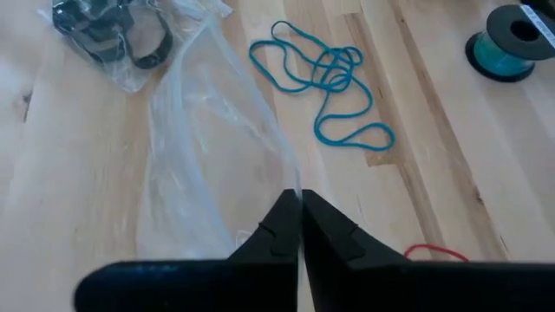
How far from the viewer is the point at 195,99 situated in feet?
0.88

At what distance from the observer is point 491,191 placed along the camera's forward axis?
0.24m

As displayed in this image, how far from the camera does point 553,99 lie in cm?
27.2

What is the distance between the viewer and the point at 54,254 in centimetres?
21.5

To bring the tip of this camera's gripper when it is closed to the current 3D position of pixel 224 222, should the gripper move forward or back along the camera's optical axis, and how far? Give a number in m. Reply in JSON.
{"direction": "forward", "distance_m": 0.116}

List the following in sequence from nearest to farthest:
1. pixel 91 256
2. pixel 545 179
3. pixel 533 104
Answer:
pixel 91 256, pixel 545 179, pixel 533 104

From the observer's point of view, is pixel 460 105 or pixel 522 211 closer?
pixel 522 211

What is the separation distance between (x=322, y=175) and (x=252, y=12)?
0.671 ft

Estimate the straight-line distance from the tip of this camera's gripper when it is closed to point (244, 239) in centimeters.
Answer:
12.6

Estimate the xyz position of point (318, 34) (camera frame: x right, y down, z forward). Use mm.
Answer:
(45, -130, 304)

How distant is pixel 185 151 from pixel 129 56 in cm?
12.5

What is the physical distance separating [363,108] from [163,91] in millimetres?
194

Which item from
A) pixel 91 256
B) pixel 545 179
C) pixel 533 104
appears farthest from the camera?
pixel 533 104

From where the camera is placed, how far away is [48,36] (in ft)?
0.99

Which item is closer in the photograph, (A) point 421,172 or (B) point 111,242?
(B) point 111,242

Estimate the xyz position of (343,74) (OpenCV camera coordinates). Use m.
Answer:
(0.067, -0.080, 0.281)

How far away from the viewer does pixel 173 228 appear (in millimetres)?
223

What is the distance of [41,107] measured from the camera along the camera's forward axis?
0.877 feet

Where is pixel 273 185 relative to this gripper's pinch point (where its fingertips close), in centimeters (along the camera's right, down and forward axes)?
(-1.3, 0.7, 12.9)

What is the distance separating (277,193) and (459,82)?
215mm

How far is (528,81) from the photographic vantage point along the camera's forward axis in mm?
281

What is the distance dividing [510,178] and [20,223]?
16.15 inches

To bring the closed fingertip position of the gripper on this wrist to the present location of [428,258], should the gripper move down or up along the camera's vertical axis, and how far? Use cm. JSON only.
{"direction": "down", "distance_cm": 6.2}

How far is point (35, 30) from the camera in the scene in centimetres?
30.5

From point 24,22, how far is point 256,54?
0.862ft

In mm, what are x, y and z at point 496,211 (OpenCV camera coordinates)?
(181, 47, 229)

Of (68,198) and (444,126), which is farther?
(444,126)
